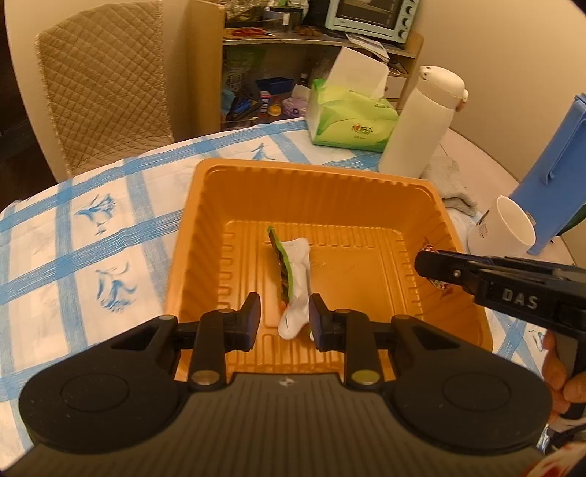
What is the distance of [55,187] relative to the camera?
11.49 inches

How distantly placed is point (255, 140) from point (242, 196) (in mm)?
152

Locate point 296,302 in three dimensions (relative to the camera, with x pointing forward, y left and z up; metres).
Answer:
(0.230, -0.009, -0.061)

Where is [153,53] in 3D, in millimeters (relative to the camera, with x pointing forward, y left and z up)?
(667, 429, 579)

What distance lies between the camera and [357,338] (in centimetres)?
7.9

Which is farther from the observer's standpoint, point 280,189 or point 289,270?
point 280,189

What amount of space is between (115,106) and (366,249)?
0.900 meters

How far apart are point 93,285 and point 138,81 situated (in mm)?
787

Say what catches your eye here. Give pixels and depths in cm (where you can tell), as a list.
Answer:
- green-and-white snack packet (296, 264): 25.8 cm
- green tissue box (351, 117): 37.7 cm
- orange plastic tray (311, 169): 27.5 cm
- white cup (509, 228)
- quilted chair (106, 80): 63.8 cm
- tall white flask (421, 124): 30.5 cm

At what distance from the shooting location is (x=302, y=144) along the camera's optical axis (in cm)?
40.9

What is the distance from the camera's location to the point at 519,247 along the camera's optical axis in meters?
0.250

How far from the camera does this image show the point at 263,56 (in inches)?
40.89

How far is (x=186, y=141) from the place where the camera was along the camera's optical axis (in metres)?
0.380

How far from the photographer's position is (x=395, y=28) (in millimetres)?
864

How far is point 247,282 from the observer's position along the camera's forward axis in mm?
261

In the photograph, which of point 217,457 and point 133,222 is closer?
point 217,457

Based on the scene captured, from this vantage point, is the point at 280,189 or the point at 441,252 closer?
the point at 441,252

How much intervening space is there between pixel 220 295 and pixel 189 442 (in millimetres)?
216
